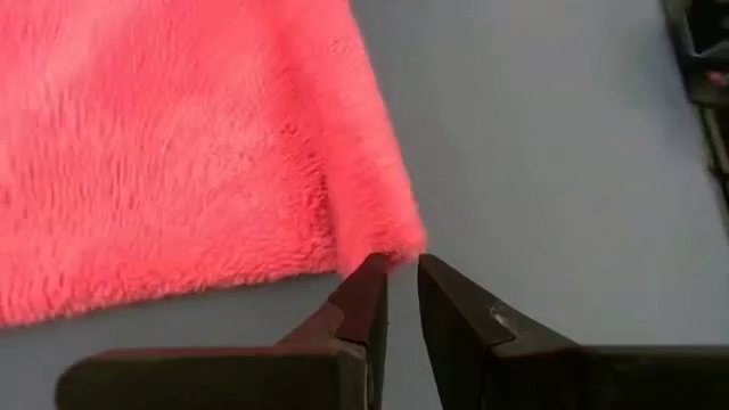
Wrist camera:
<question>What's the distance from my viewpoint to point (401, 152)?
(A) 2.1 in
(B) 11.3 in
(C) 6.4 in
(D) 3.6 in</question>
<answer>C</answer>
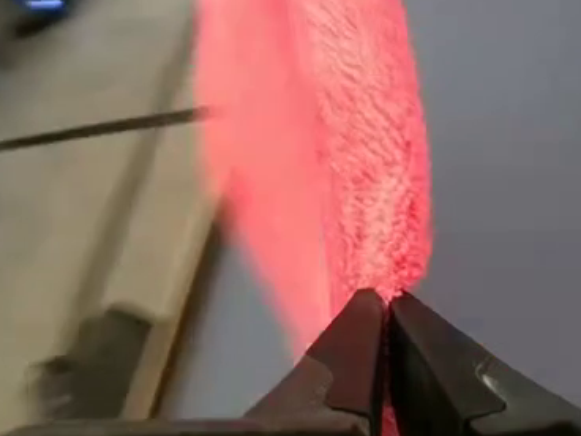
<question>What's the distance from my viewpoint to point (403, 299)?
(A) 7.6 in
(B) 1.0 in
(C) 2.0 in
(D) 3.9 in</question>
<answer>D</answer>
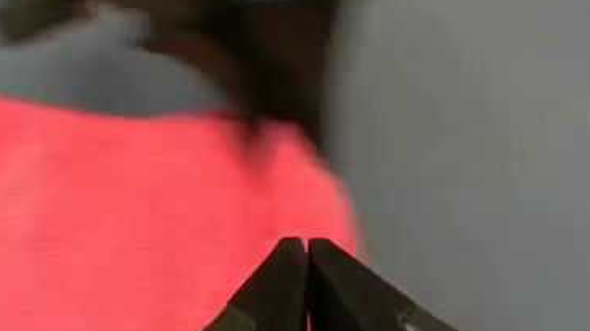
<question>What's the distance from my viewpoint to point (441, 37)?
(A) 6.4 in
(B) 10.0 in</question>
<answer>B</answer>
